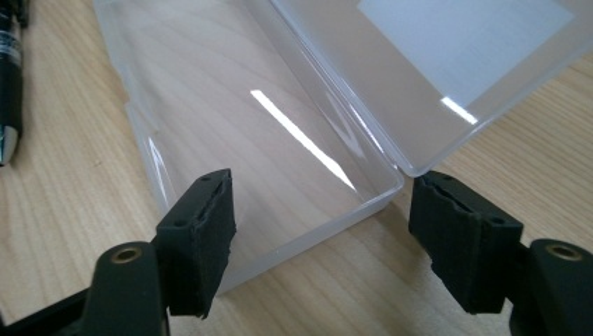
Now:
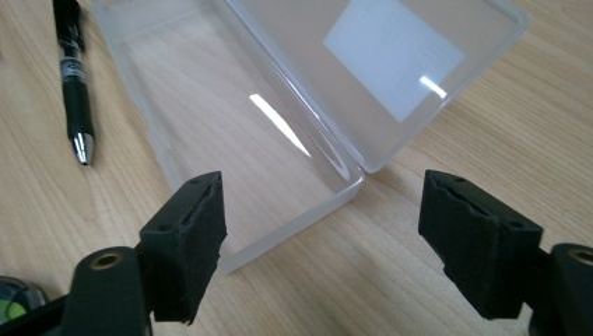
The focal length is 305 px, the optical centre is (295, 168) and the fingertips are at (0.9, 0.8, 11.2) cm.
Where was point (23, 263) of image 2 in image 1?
out of view
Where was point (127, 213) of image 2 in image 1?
[50, 231]
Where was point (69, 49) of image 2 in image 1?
[4, 23]
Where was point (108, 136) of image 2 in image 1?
[40, 130]
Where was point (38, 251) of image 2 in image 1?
out of view
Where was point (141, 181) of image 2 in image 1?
[74, 189]
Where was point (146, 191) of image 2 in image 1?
[78, 202]
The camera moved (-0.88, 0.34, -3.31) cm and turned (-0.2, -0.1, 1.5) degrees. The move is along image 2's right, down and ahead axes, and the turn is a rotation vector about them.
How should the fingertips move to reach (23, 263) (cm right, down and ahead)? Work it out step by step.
Match in image 1: out of view, so can't triangulate
Depth ≈ 13.2 cm
Right of the camera ≈ -11.9 cm
Down from the camera ≈ 4.2 cm
From the fingertips = (right, down, depth) − fingertips = (-11.9, 4.2, 13.2) − (0.9, 0.8, 11.2) = (-12.8, 3.4, 2.0) cm
If I closed now, would that point be between the fingertips? no
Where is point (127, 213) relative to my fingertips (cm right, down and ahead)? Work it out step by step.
Match in image 1: (50, 231)
Lens distortion: small
With the camera's turn undone = (50, 231) rotated by (0.2, 0.1, -1.5) degrees = (53, 236)
Parallax in x = 53 − 127 = -74 px
Pixels from centre = 53 − 295 = -242 px
Depth = (focal length × move right − pixels from centre × move ahead) ÷ parallax = (305 × (-0.88) − (-242) × (-3.31)) ÷ (-74) = (-268.4 − 801.02) ÷ (-74) = -1069.42 ÷ (-74) = 14.5 cm
Right of the camera = (x − centre x) × depth ÷ focal length = (127 − 295) × 14.5 ÷ 305 = -8.0 cm
Down from the camera = (y − centre y) × depth ÷ focal length = (213 − 168) × 14.5 ÷ 305 = 2.1 cm
From the fingertips = (right, down, depth) − fingertips = (-8.0, 2.1, 14.5) − (0.9, 0.8, 11.2) = (-8.9, 1.3, 3.3) cm
If I closed now, would that point be between the fingertips? no
